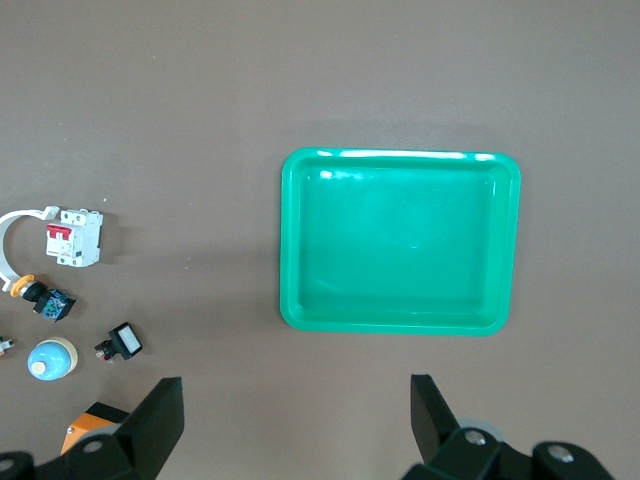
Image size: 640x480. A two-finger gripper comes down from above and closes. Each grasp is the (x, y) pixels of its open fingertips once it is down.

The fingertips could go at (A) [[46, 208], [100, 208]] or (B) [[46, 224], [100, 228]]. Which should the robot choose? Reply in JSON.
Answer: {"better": "B", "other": "slips"}

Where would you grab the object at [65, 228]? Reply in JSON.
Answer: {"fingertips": [[71, 206], [73, 268]]}

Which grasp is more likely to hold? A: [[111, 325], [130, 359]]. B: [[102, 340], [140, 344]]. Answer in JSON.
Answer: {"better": "A", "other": "slips"}

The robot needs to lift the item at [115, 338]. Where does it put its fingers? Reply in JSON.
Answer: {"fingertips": [[92, 344], [147, 351]]}

